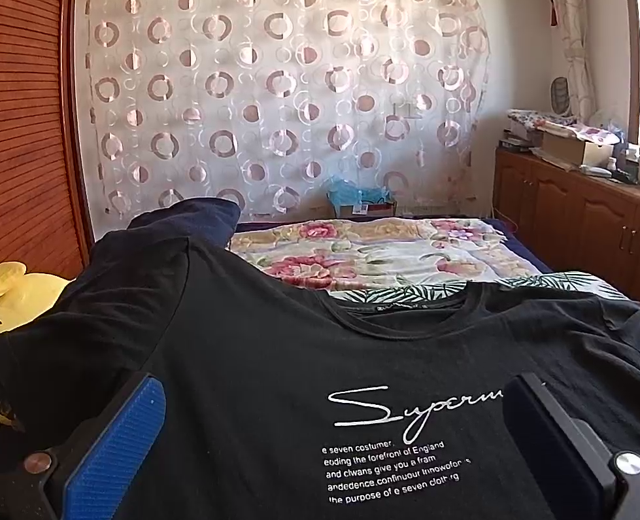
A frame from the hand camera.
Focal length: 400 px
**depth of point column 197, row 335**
Roughly 0.29 m.

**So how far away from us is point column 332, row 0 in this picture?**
Its depth is about 1.75 m.

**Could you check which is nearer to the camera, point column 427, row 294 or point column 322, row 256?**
Point column 427, row 294 is closer.

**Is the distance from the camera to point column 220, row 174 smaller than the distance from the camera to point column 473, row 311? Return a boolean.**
false

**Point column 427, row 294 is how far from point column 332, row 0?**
Estimated: 1.87 m.

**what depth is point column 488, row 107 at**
Point column 488, row 107 sits about 2.03 m away.

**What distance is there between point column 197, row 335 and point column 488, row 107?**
Just about 2.22 m.

